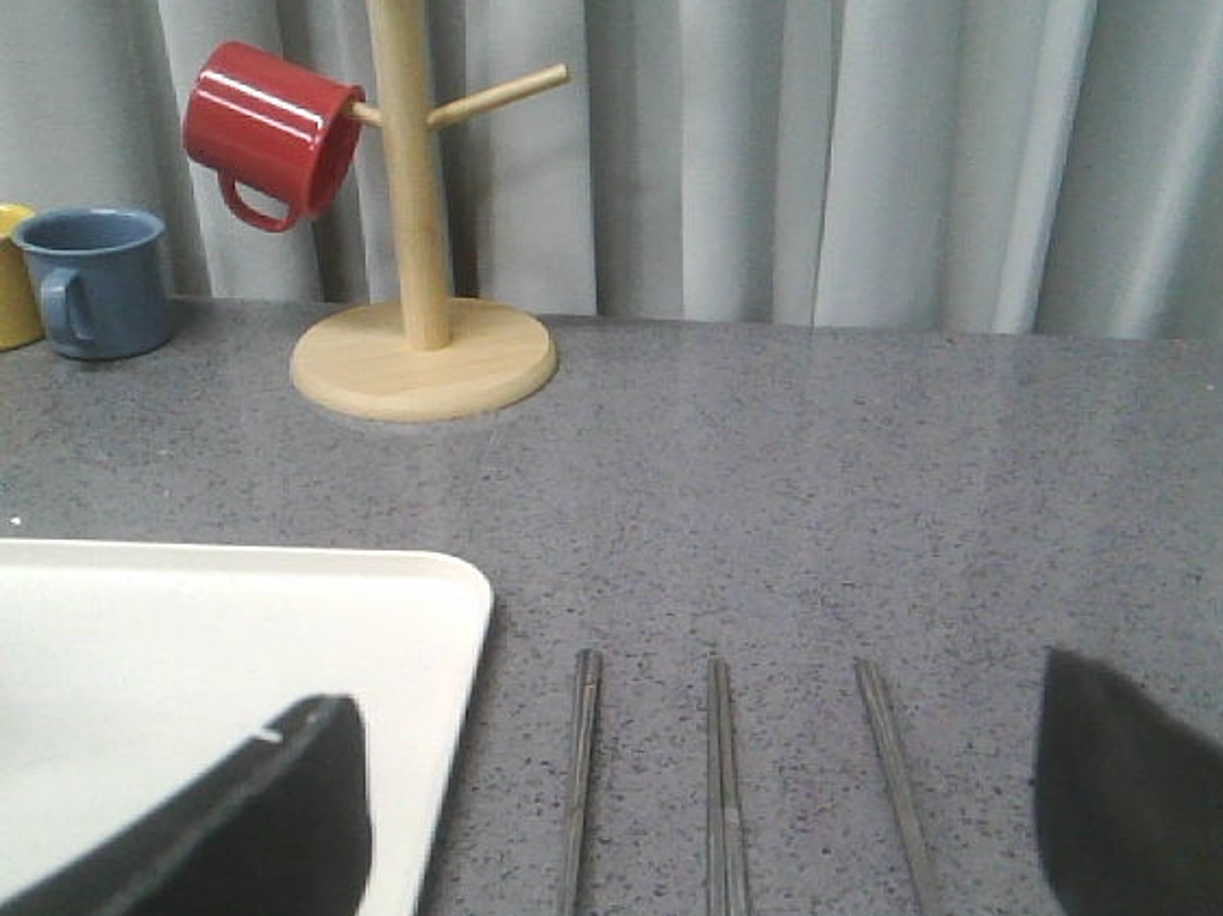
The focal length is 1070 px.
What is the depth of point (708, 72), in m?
0.630
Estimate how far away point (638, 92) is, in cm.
65.4
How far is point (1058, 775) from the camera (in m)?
0.111
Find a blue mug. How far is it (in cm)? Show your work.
Location: (90, 255)
Edges: (87, 208), (97, 358)
Apparent size = sqrt((97 - 87)^2 + (358 - 208)^2) = 150 px
Real size: about 8.9 cm
Depth = focal length * real size / apparent size = 1070 * 8.9 / 150 = 63.5 cm
